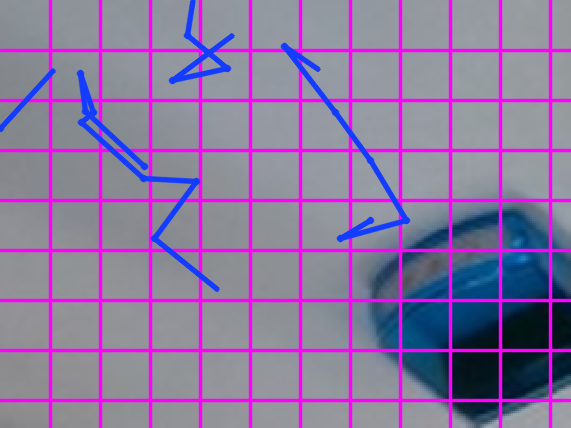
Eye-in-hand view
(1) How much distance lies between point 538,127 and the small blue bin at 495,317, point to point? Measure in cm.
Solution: 6.8 centimeters
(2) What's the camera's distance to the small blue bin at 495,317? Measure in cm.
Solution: 26.3 centimeters
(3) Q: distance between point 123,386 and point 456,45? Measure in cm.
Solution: 14.5 centimeters
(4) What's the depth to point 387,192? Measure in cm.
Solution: 22.8 centimeters
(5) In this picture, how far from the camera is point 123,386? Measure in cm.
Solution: 27.9 centimeters
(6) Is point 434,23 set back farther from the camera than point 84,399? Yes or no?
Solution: no
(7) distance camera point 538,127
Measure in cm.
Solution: 21.6 centimeters
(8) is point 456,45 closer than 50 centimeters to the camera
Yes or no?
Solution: yes
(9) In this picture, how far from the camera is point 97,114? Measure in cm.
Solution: 20.2 centimeters
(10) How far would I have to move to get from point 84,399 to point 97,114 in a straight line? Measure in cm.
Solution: 11.2 centimeters
